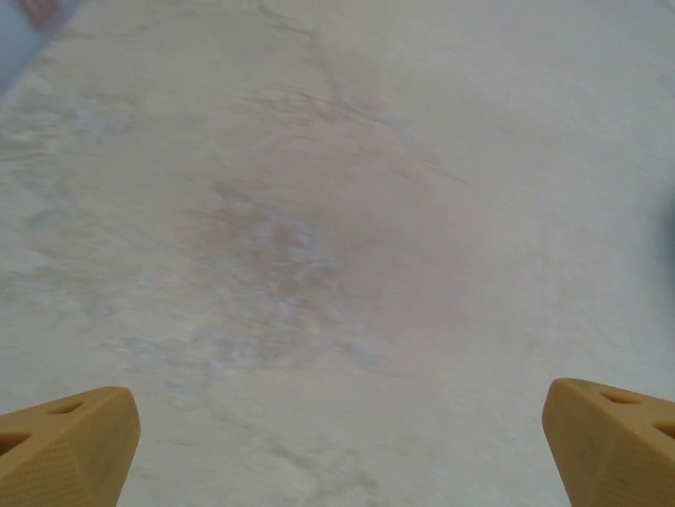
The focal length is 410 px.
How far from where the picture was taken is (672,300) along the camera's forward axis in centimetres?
25.7

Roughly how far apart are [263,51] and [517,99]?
0.629ft

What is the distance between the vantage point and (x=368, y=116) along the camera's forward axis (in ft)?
0.944

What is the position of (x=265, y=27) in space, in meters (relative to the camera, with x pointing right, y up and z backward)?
(-0.051, 0.168, -0.309)

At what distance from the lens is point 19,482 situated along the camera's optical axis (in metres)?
0.062

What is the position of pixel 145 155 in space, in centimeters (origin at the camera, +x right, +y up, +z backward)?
(-12.2, 6.1, -26.4)

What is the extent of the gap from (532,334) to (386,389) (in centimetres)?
9.4

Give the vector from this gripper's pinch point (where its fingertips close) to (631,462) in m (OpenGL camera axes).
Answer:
(0.049, -0.001, 0.026)

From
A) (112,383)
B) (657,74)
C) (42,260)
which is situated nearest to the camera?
(112,383)

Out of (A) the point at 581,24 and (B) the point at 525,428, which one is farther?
(A) the point at 581,24

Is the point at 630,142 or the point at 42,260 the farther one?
the point at 630,142

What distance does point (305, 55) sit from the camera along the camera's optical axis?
302 millimetres

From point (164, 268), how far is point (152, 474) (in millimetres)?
108

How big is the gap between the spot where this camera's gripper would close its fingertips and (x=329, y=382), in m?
0.136

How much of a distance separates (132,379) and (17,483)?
0.559ft

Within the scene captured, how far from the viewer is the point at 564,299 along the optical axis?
0.252 meters

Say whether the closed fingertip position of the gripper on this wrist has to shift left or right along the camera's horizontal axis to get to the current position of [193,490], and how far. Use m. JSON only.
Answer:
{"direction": "left", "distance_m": 0.070}

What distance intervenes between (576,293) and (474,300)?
0.067 metres

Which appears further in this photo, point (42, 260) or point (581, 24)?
point (581, 24)

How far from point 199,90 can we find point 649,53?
35.5 centimetres

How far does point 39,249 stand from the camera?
0.780ft

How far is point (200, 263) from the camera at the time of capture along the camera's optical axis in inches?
9.54

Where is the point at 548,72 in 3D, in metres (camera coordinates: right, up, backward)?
(0.167, 0.138, -0.315)

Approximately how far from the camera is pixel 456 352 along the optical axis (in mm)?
236

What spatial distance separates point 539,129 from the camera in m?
0.296

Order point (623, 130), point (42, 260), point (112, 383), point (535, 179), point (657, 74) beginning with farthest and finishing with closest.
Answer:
point (657, 74) → point (623, 130) → point (535, 179) → point (42, 260) → point (112, 383)

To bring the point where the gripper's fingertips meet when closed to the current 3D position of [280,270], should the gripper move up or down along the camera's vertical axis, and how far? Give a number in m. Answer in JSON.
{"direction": "up", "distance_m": 0.022}
